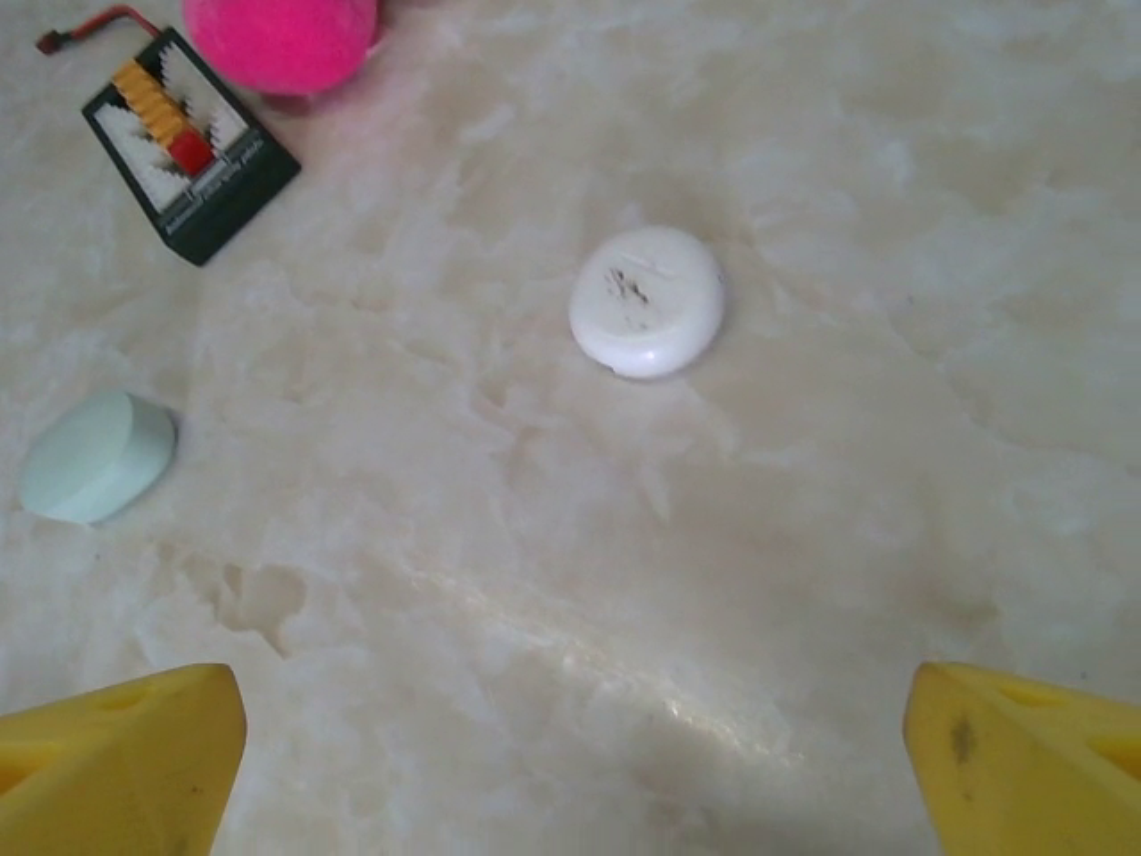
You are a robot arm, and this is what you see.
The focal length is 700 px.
farther item, the round white case seen at (648,302) vs the mint case seen at (98,459)	the mint case
the mint case seen at (98,459) est. width	4 cm
